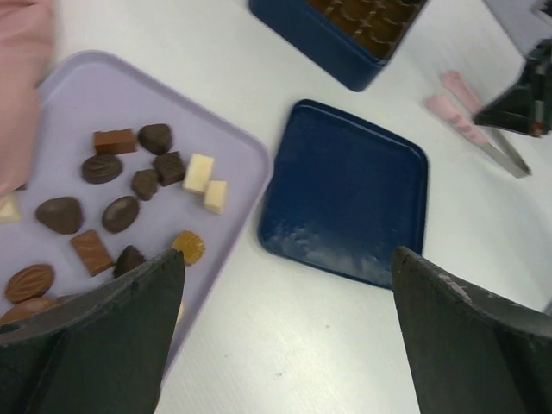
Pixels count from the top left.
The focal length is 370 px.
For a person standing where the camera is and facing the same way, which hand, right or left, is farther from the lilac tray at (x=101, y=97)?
right
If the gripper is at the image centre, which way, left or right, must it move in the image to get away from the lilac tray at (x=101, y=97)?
right
